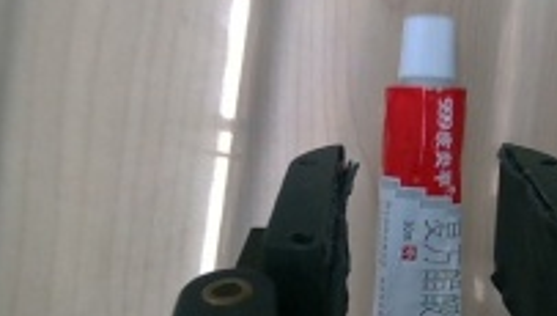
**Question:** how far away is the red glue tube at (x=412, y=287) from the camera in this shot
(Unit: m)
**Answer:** 0.100

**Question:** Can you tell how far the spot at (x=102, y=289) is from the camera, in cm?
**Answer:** 17.9

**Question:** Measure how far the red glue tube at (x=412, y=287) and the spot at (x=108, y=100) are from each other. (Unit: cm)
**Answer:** 11.2

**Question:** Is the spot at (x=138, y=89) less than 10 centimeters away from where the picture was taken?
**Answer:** No

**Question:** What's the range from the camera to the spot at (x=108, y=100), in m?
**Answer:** 0.178

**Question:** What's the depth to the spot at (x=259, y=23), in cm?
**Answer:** 17.4

